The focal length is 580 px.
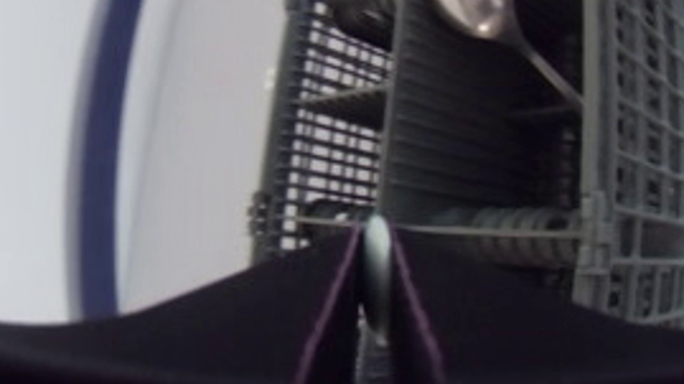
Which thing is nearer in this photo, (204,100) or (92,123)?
(92,123)

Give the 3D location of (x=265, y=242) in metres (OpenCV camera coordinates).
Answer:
(-0.033, 0.022, 0.249)

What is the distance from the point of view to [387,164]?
197mm

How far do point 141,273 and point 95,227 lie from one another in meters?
0.553

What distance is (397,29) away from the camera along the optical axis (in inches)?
7.67

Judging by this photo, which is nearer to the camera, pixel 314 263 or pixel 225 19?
pixel 314 263

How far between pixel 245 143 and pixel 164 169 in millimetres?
182

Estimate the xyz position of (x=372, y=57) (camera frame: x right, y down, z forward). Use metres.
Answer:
(0.015, -0.068, 0.285)

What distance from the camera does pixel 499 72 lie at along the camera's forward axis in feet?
0.739

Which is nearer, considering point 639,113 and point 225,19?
point 639,113

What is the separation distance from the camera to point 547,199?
243 mm

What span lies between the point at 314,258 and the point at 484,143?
0.151m

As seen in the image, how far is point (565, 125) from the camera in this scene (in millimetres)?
234

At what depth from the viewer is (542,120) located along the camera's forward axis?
0.233m

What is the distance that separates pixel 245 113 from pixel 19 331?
1.552ft

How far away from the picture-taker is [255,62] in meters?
0.512

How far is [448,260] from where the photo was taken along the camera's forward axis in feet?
0.283

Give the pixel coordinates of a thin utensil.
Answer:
[380, 245]
